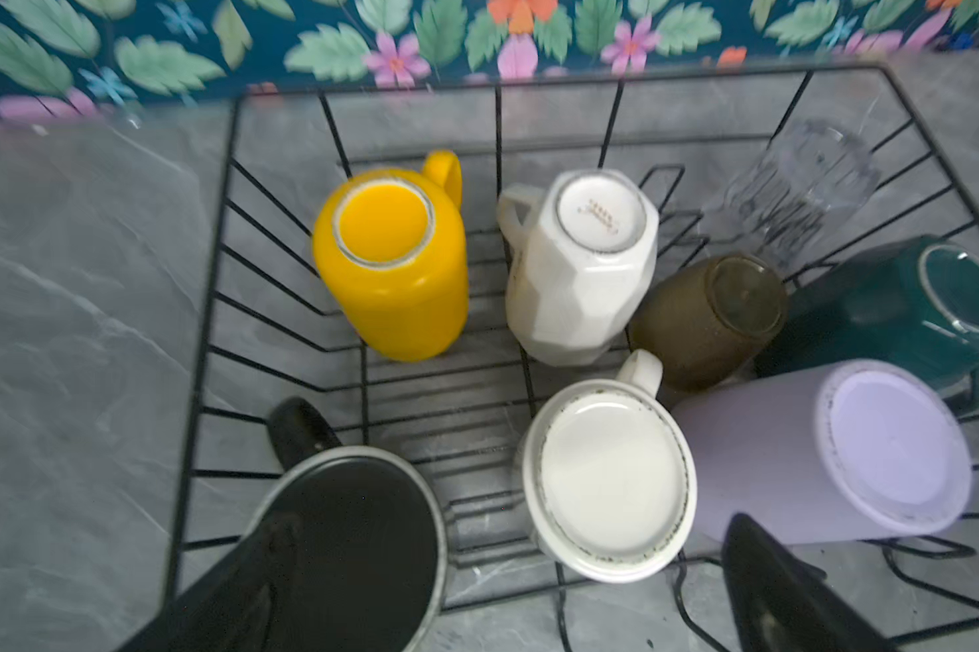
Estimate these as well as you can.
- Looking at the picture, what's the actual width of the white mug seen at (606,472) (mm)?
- 81 millimeters
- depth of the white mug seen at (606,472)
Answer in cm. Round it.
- 20 centimeters
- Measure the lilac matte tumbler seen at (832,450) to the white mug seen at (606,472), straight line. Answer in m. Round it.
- 0.09 meters
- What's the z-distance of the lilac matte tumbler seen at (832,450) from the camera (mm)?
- 166 millimeters
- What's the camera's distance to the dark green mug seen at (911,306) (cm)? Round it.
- 22 centimeters
